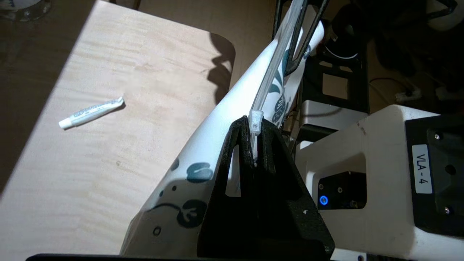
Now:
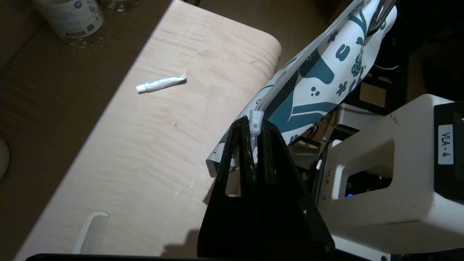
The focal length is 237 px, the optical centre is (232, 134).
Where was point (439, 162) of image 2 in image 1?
[417, 190]
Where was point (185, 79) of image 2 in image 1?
[122, 104]
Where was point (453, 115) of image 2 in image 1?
[426, 133]
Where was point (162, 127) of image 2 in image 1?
[100, 168]
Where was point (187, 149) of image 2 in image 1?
[136, 191]
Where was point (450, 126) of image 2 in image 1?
[424, 147]
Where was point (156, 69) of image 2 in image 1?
[84, 94]
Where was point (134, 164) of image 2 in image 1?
[69, 222]
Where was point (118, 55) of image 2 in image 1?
[29, 81]
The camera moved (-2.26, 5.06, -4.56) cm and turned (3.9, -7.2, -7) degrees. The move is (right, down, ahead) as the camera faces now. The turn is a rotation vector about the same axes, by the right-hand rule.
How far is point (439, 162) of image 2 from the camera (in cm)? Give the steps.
In image 1: (417, 190)
Lens distortion: small
With the camera's turn undone = (417, 190) rotated by (-3.9, 7.2, 7) degrees = (465, 243)
Disparity in y = 243 - 162 = 81 px
Pixels from centre = 243 - 134 = 109 px
Depth = (focal length * move down - pixels from centre * move ahead) / disparity = (237 * 5.06 - 109 * (-4.56)) / 81 = (1199.22 - (-497.04)) / 81 = 1696.26 / 81 = 20.9 cm
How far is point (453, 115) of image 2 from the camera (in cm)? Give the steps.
In image 1: (426, 133)
Lens distortion: small
With the camera's turn undone = (426, 133) rotated by (-3.9, 7.2, 7) degrees = (481, 179)
Disparity in y = 179 - 115 = 64 px
Pixels from centre = 179 - 134 = 45 px
Depth = (focal length * move down - pixels from centre * move ahead) / disparity = (237 * 5.06 - 45 * (-4.56)) / 64 = (1199.22 - (-205.2)) / 64 = 1404.42 / 64 = 21.9 cm
